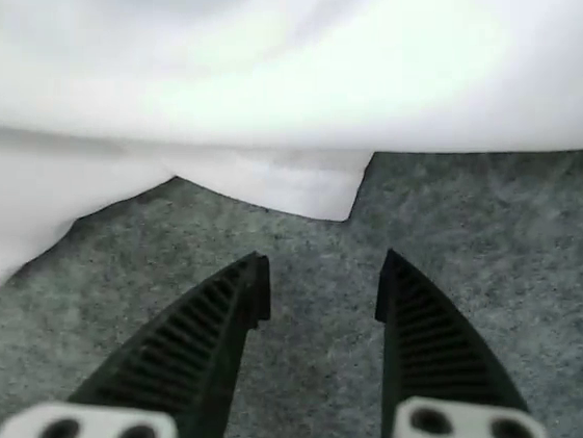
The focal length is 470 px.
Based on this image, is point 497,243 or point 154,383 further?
point 497,243

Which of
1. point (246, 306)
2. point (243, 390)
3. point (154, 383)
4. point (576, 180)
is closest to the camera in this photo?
point (154, 383)

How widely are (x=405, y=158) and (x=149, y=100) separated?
0.247 feet

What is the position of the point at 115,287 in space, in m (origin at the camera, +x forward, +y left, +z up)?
(0.172, 0.063, -0.025)

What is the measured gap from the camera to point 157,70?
10.2 cm

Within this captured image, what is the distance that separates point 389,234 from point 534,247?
0.150ft

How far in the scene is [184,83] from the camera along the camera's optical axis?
0.337 feet

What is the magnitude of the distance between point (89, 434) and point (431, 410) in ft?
0.177

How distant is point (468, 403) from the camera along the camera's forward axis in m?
0.082

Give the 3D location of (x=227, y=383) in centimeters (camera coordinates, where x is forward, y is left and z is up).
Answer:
(10.3, 1.4, -3.5)

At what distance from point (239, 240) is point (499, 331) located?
0.314 ft

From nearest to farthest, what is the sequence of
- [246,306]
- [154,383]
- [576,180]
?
[154,383]
[246,306]
[576,180]

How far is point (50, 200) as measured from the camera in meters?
0.141

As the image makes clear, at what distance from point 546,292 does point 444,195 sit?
0.050m

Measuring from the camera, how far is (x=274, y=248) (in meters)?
0.157

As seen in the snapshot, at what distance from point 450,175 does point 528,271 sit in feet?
0.141

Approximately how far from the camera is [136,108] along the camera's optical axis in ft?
0.346

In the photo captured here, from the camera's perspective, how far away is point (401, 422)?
0.076 metres

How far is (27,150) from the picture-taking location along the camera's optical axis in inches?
5.18

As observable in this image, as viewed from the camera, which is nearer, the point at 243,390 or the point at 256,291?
the point at 256,291

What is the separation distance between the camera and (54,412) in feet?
0.252

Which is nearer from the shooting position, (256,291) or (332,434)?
(256,291)

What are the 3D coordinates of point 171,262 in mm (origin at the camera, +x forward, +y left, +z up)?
(164, 41, -15)
